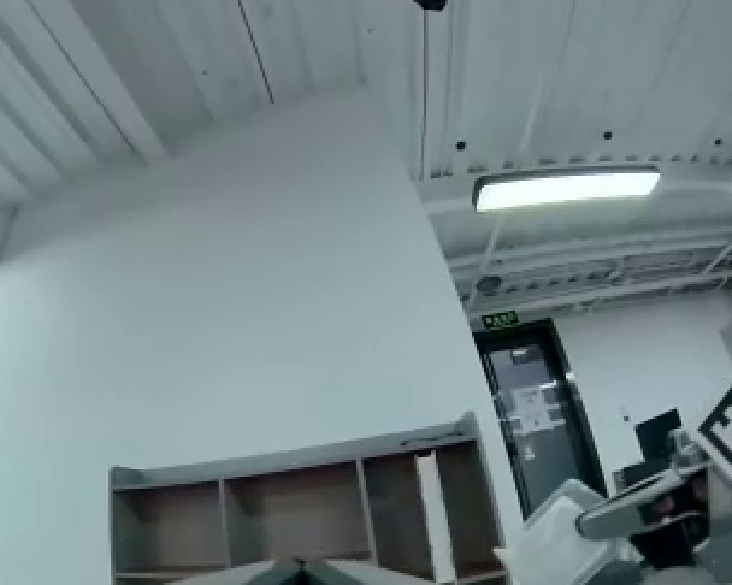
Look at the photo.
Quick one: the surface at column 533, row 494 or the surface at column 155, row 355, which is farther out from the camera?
the surface at column 533, row 494

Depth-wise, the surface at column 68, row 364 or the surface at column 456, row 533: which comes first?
the surface at column 456, row 533

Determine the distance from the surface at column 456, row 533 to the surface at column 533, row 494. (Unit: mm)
2889 mm

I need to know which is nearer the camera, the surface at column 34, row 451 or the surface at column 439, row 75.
the surface at column 34, row 451

